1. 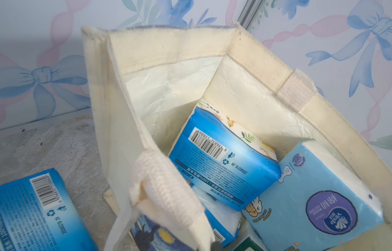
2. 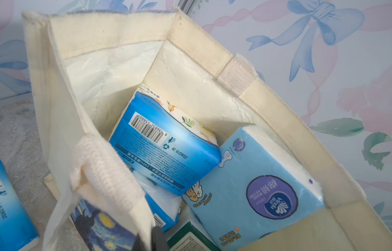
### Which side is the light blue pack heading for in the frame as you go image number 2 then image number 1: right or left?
right

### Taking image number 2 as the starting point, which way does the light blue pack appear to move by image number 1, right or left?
right

